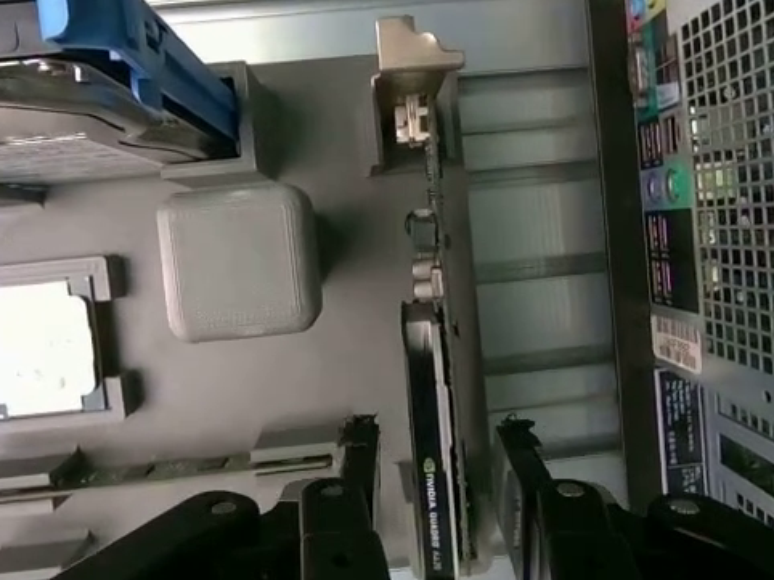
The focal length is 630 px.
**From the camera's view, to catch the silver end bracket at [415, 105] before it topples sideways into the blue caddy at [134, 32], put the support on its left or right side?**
Left.

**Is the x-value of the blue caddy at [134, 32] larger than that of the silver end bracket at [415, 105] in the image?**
No.

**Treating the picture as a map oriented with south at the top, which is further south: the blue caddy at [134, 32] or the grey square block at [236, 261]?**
The blue caddy.

